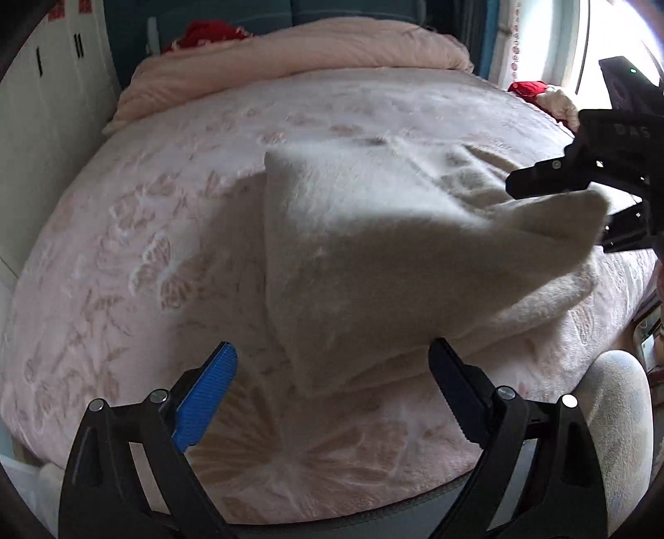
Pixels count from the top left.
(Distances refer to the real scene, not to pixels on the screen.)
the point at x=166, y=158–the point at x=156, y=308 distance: 321 mm
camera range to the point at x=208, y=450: 116 mm
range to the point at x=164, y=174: 314 mm
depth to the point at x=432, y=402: 135 mm
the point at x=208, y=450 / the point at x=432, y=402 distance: 143 mm
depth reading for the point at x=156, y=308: 176 mm
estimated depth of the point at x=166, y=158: 350 mm
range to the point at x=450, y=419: 127 mm
